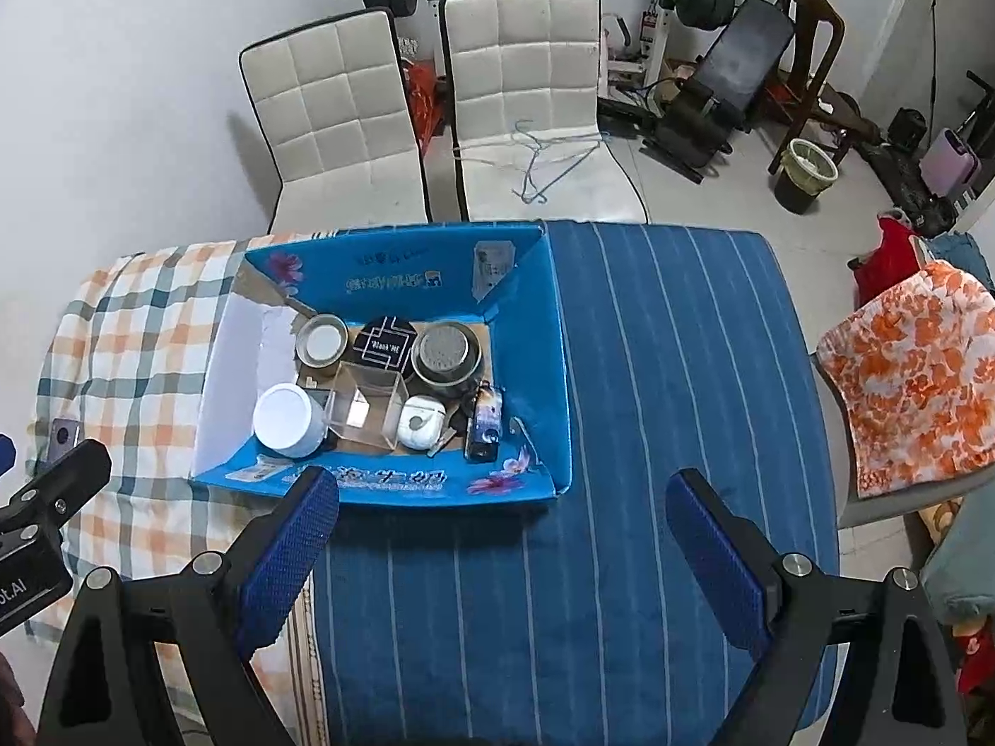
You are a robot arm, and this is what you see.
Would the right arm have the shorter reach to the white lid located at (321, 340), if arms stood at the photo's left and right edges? no
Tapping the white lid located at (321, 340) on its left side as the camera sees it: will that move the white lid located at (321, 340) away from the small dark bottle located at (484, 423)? no
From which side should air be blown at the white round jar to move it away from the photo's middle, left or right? right
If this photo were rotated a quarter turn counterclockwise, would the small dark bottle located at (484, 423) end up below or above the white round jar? above
